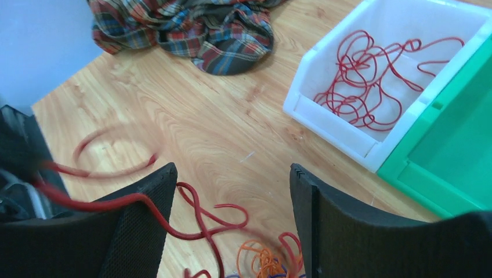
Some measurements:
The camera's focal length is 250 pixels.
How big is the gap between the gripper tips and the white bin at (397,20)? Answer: 11.1 in
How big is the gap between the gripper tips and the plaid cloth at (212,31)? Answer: 12.2 in
